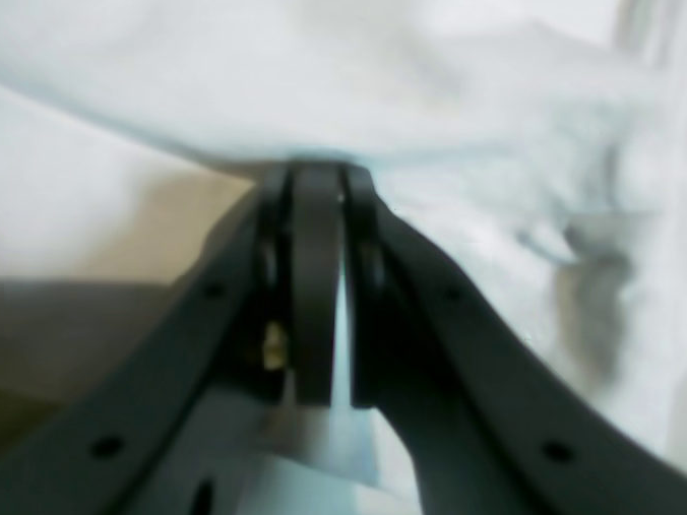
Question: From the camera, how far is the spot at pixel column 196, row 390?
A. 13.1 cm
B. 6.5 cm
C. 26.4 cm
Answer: B

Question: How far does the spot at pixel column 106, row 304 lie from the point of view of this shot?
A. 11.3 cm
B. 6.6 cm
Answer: A

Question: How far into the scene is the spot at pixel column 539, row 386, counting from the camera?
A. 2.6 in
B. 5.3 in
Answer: A

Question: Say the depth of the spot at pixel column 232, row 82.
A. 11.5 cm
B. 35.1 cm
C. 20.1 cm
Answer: A

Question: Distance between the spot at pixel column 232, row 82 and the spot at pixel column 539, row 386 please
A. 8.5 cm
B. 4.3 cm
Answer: A

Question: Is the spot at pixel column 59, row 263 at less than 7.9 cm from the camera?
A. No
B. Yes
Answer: A

